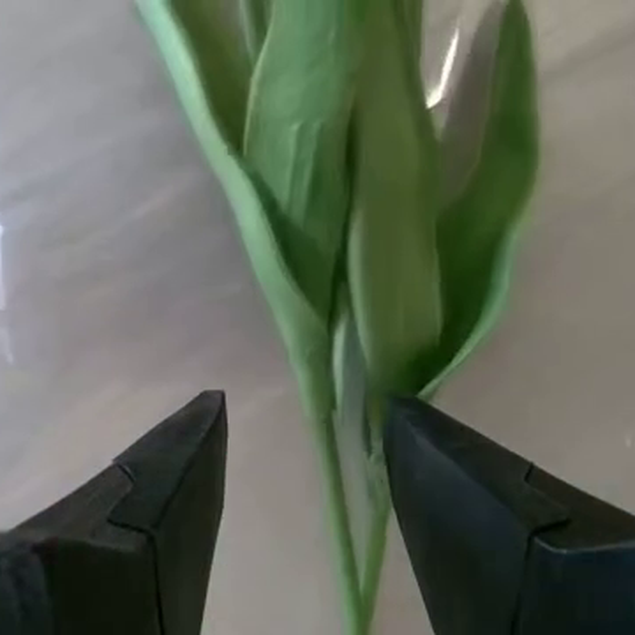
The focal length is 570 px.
which direction should the robot hand go, and how much, to face the green stem at (341,515) straight on
[A] right: 0.8 cm; up: 2.9 cm
[B] right: 0.8 cm; down: 2.9 cm
Answer: B
